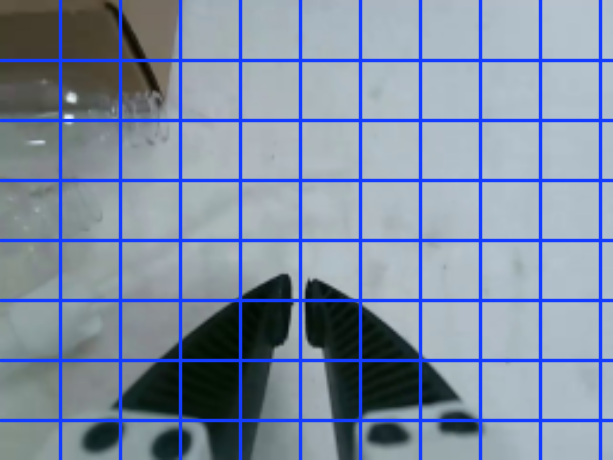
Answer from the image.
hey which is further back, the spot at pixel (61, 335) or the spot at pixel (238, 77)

spot at pixel (238, 77)

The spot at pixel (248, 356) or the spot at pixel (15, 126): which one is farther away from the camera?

spot at pixel (15, 126)

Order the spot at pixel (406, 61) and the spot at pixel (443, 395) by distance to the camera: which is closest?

spot at pixel (443, 395)

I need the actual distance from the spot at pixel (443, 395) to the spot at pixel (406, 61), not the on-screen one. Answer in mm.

217

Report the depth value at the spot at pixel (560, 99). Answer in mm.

270

